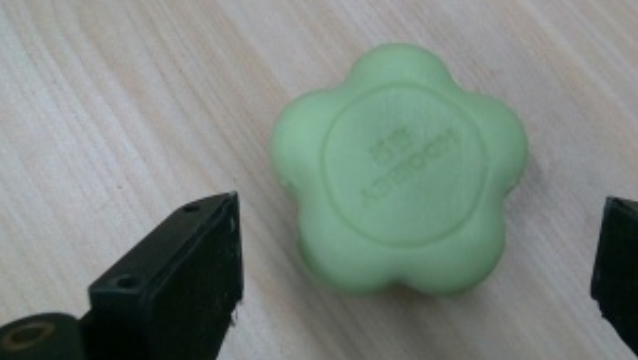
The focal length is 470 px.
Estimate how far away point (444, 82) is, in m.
0.113
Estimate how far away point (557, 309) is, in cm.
14.1
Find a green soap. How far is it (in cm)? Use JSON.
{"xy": [399, 148], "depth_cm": 10.8}
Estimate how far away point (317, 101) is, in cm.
11.3
